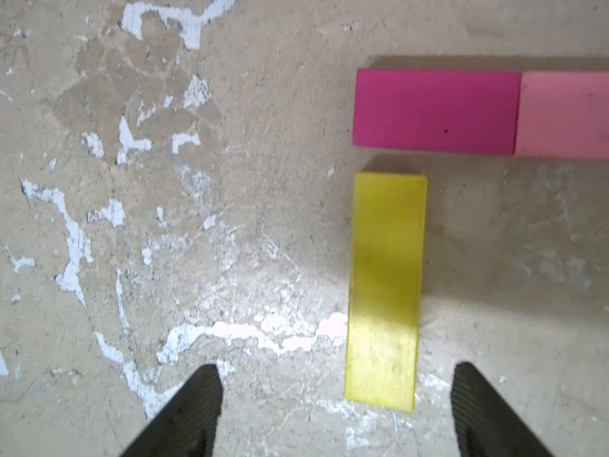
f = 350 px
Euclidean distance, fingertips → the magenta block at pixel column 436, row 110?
I estimate 9.4 cm.
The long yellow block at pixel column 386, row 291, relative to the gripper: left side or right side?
Right, I think.
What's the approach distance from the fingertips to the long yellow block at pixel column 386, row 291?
About 4.5 cm, forward only.
